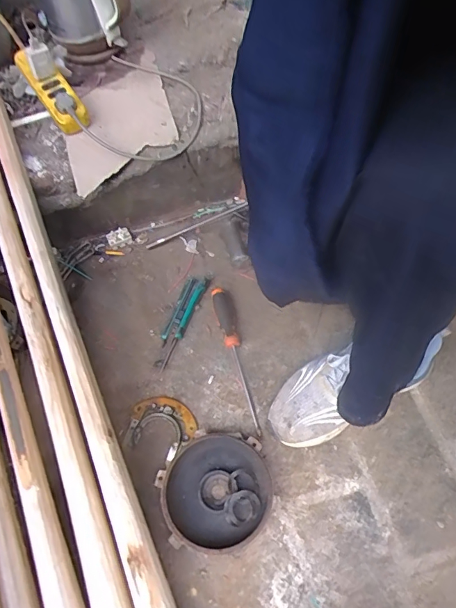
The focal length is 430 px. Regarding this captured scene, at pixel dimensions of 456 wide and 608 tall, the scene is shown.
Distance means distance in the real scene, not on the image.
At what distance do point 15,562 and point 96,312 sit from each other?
0.393m

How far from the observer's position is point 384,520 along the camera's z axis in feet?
1.913

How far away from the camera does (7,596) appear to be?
0.492 metres

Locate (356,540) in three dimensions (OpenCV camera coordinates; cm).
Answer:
(17.3, 31.8, 57.3)

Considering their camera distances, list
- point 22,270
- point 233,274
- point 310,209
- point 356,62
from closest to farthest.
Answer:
1. point 356,62
2. point 310,209
3. point 22,270
4. point 233,274

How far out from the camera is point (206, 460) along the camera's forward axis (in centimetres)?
63.0

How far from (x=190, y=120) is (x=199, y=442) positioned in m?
0.559

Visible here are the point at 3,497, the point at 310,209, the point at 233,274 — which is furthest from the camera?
the point at 233,274

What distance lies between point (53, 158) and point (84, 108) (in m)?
0.104

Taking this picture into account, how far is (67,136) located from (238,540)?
70.9 centimetres

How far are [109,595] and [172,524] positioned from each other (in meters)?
0.105

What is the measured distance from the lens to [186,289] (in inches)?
29.89

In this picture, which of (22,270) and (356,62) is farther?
(22,270)

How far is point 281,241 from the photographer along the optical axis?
1.080 ft

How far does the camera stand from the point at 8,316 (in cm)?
74.2

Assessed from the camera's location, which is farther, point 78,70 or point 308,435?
point 78,70

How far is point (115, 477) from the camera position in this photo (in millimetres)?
555

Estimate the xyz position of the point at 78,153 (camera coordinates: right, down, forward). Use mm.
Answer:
(-264, -265, 751)

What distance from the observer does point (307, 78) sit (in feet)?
0.741

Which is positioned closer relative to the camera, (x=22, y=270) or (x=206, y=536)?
(x=206, y=536)

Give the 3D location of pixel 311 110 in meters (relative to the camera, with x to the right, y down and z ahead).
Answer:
(0.046, -0.107, 0.236)

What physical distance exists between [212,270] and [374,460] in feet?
1.379

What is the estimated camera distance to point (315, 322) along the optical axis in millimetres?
735
